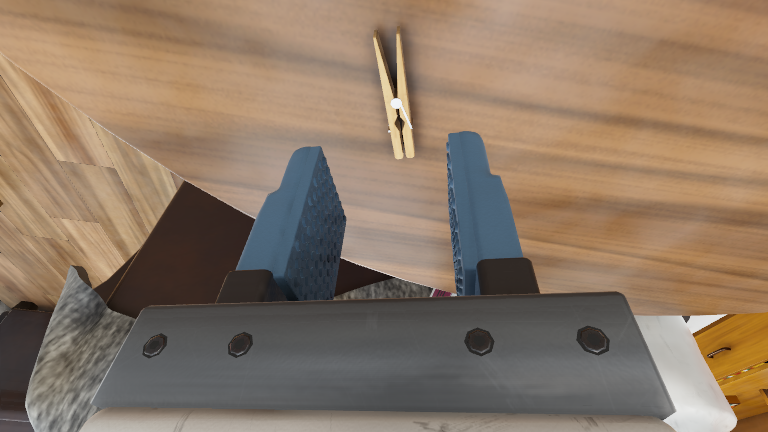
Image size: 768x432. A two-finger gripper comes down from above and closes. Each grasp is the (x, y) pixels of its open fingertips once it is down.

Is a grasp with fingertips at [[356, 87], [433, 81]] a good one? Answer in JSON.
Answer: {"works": true}

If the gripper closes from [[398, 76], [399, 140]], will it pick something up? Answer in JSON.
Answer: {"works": false, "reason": "too_narrow"}

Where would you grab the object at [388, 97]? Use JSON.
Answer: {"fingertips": [[366, 101], [429, 93]]}

